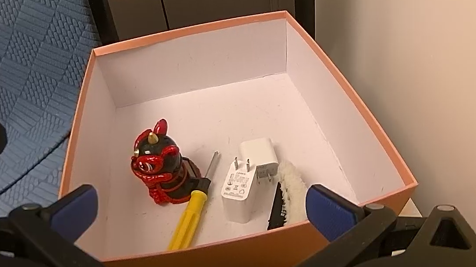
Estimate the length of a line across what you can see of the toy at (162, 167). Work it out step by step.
Actual size ≈ 5.3 cm
Edges: (142, 181), (181, 155)
Size in pixels = √((181 - 142)² + (181 - 155)²) = 47 px
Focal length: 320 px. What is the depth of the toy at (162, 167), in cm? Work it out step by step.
Depth = focal length × actual size / size in pixels = 320 × 5.3 / 47 = 36.1 cm
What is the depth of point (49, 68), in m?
0.520
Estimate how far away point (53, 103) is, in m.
0.549
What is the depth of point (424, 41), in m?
0.383
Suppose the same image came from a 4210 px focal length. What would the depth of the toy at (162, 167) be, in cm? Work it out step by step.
Depth = focal length × actual size / size in pixels = 4210 × 5.3 / 47 = 474.7 cm
